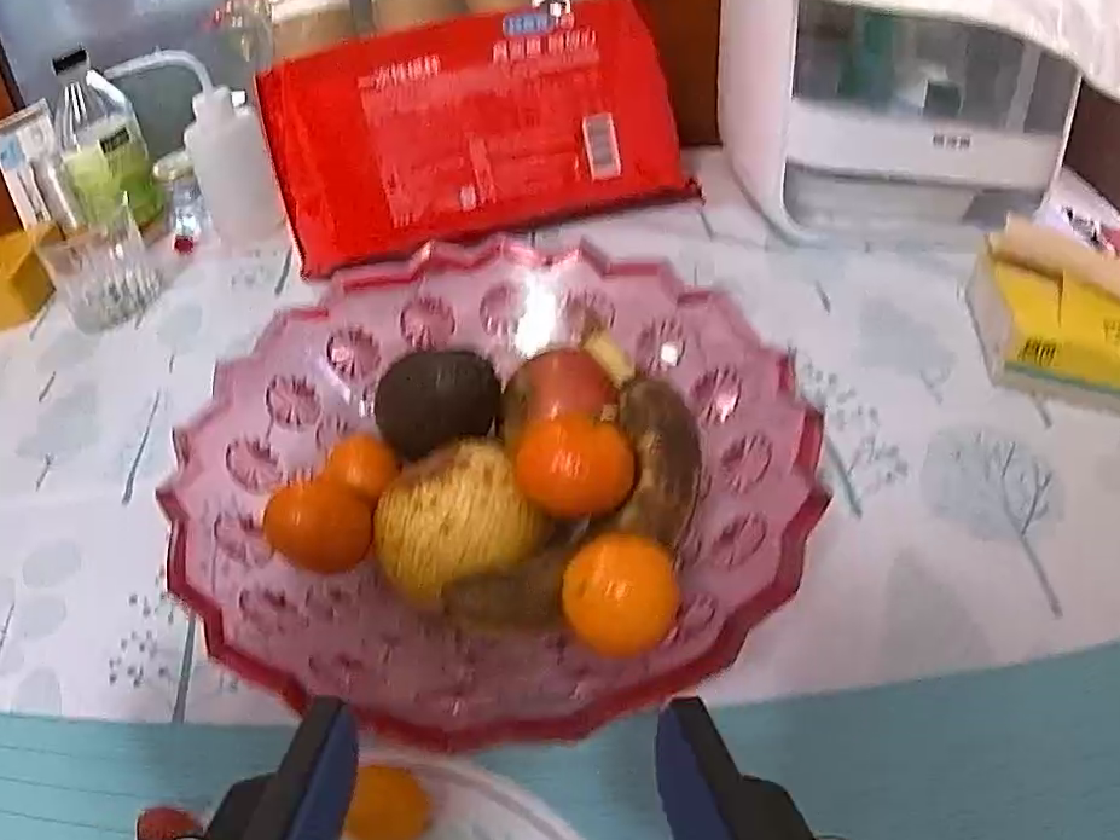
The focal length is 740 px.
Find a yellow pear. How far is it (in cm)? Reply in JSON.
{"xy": [458, 519], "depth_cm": 27.9}
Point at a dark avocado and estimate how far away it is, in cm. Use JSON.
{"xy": [437, 404], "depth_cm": 30.9}
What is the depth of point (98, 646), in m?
0.326
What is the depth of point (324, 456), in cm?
35.4
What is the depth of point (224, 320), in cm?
48.1
